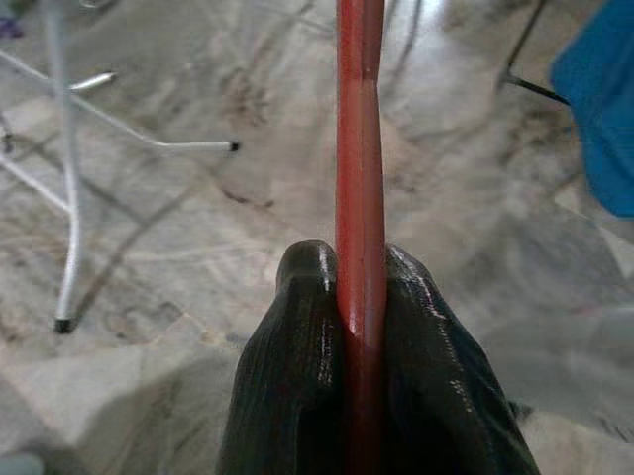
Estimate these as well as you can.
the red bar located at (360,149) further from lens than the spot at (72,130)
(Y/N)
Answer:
N
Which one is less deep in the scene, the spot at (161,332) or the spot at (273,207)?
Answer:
spot at (161,332)
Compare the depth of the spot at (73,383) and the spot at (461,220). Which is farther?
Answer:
spot at (461,220)
